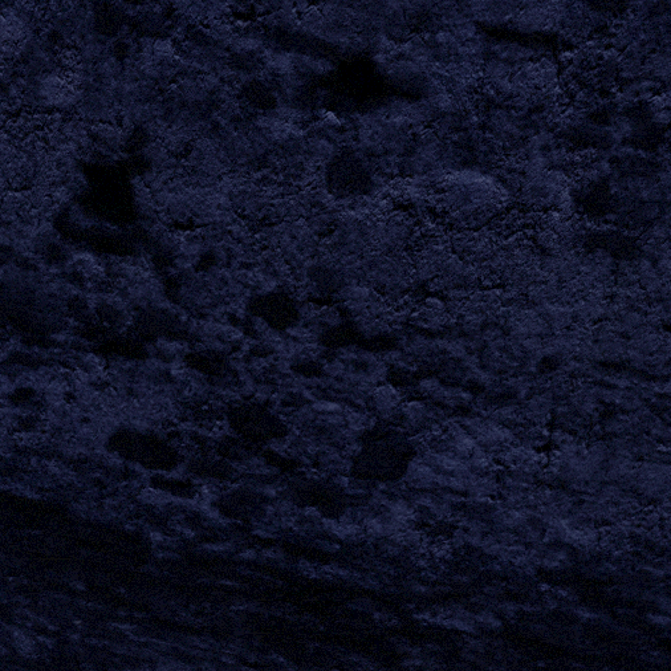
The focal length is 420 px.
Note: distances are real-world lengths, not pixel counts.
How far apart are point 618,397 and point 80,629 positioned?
2.62m

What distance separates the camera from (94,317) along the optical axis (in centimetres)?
167

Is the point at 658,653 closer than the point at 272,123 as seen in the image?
No

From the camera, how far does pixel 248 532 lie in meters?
1.87

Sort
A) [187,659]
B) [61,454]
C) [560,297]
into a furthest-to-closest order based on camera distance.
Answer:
[187,659] > [61,454] > [560,297]

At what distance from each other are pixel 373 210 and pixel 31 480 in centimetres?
188

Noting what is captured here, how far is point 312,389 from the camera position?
1671mm

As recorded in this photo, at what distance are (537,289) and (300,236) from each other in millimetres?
865

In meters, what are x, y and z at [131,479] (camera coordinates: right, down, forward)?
(-0.88, 0.62, 1.85)

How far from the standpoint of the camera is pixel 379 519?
5.90 feet

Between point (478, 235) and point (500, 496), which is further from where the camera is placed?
point (500, 496)

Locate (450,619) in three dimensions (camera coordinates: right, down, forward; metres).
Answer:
(0.50, 1.24, 1.90)

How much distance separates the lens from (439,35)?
132 cm

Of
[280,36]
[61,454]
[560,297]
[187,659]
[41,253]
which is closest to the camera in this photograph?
[280,36]

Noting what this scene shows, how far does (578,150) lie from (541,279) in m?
0.43

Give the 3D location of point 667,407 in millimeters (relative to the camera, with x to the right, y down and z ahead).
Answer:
(1217, 261, 1570)

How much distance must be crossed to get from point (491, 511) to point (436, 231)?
1.14m

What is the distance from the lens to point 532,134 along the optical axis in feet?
4.50

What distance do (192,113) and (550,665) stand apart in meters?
2.68

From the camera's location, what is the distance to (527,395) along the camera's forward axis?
5.26ft

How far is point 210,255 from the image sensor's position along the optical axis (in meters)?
1.57

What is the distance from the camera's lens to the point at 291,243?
1.53 m
